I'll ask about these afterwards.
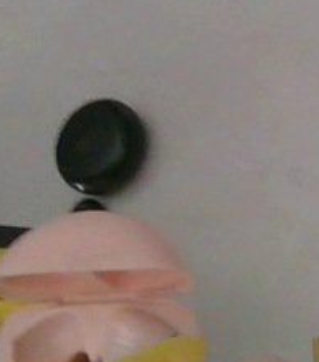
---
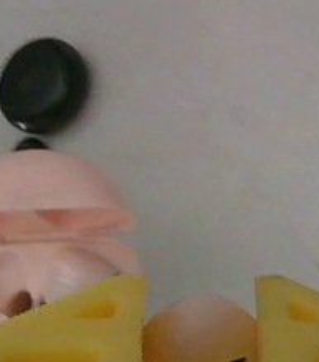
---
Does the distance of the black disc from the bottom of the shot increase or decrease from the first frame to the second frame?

Increase.

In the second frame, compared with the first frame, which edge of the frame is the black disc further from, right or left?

Right.

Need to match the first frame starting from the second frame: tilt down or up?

Up.

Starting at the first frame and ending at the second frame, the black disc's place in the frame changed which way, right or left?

Left.

